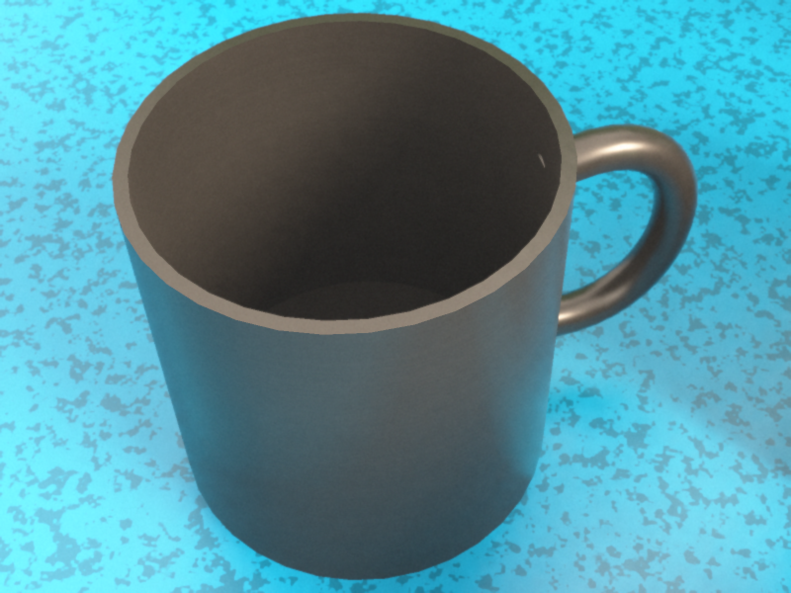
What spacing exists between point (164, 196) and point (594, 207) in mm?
140

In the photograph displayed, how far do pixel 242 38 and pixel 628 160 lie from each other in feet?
0.28

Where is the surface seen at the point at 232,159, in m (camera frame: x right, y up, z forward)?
(-0.037, 0.031, 0.272)

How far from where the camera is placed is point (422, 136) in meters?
0.28

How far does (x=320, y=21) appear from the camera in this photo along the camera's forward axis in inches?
10.07

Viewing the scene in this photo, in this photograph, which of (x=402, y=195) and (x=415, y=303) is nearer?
(x=402, y=195)

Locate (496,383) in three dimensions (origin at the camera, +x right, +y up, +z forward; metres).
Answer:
(0.020, -0.017, 0.229)

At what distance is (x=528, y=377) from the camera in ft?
0.79

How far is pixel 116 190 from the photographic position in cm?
22.4

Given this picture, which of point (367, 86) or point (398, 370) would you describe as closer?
point (398, 370)

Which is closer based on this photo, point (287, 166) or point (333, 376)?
point (333, 376)

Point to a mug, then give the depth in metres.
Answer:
(368,225), 0.305 metres

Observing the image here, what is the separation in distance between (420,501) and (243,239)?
84 millimetres

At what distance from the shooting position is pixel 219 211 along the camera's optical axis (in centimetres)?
27.8

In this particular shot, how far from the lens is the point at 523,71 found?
243 mm

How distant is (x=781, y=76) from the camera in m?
0.38

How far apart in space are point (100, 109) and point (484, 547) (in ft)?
0.64

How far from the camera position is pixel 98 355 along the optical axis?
1.025 ft
